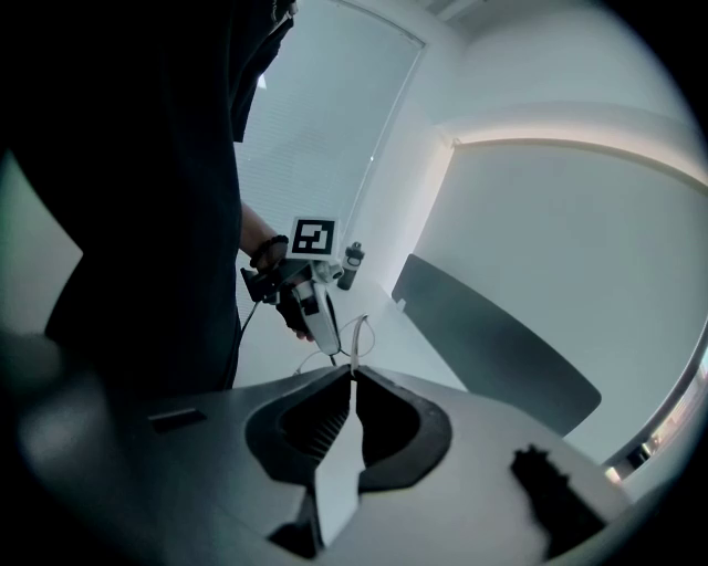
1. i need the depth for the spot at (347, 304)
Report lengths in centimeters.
About 65.8 cm.
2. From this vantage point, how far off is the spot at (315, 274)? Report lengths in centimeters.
It's 21.7 cm away.
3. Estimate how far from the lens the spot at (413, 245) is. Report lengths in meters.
Around 1.019 m.
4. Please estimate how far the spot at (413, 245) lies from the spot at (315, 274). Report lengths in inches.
The distance is about 36.7 in.
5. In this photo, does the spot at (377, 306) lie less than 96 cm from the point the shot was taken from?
yes
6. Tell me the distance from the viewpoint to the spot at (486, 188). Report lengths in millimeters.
It's about 600 mm away.
